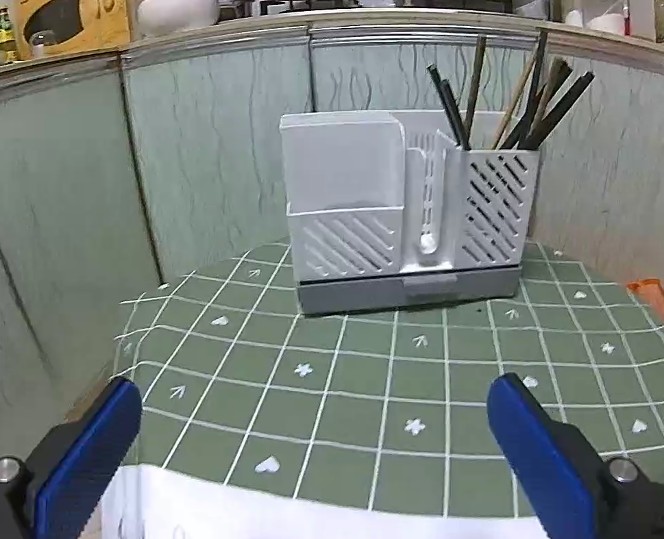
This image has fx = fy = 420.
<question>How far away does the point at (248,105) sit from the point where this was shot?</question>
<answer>32 inches</answer>
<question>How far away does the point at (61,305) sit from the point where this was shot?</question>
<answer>28 inches</answer>
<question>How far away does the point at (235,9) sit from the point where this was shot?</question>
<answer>39 inches</answer>
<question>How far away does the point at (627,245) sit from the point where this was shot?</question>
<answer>31 inches</answer>
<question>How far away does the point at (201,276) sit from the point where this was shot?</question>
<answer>19 inches</answer>
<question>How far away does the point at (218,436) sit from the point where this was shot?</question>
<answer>11 inches</answer>
